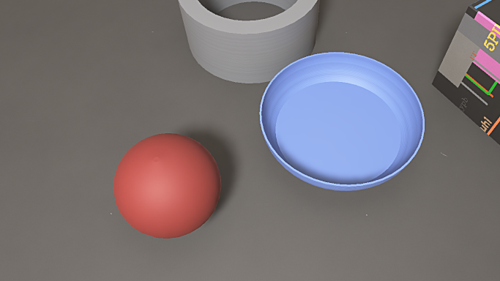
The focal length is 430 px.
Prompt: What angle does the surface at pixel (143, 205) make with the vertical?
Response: 40 degrees.

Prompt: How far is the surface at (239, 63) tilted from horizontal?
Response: 90 degrees.

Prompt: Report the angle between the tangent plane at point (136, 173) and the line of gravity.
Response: 67 degrees.

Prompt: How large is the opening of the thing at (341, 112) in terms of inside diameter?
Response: 3.9 in.

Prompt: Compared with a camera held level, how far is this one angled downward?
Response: 58 degrees.

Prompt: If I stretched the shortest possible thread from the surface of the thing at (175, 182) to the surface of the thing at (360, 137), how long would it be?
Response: 1.3 in.

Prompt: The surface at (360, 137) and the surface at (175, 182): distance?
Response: 4.9 in.

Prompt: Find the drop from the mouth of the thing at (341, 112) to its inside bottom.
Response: 0.8 in.

